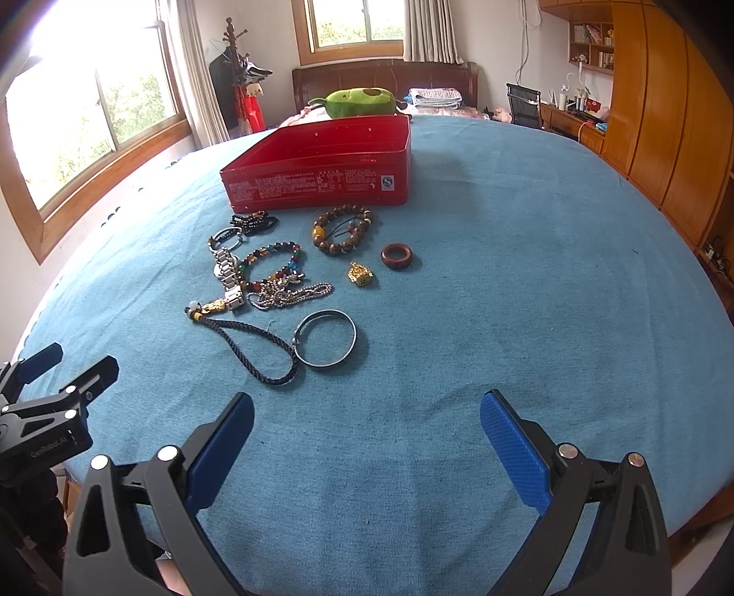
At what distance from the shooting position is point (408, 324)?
0.209m

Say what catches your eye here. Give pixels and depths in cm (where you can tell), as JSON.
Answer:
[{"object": "silver chain", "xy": [294, 293]}, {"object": "coloured bead bracelet", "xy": [294, 263]}, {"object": "brown bead bracelet", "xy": [343, 246]}, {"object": "gold pendant", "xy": [360, 274], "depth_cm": 23.8}, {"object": "steel watch", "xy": [226, 270], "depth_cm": 26.1}, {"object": "silver bangle", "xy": [328, 362]}]

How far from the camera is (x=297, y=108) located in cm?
224.4

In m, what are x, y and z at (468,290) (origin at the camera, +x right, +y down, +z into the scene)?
(0.084, -0.019, 0.225)

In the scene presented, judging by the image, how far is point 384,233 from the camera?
0.926 ft

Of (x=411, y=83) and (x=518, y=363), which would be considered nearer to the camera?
(x=518, y=363)

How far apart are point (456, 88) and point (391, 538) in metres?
3.047

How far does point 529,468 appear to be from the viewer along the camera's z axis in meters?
0.065

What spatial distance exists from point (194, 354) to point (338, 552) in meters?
0.187

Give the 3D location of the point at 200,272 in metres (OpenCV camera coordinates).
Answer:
(-0.187, -0.046, 0.275)

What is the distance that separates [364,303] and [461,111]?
2510mm

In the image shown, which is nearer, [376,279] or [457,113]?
[376,279]

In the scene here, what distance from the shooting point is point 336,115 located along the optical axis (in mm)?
593

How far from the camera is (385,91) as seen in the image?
56.9cm

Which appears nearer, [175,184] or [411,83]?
[175,184]

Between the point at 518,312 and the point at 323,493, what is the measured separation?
19.3 cm

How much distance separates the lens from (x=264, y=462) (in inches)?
5.92

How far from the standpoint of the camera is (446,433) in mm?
155
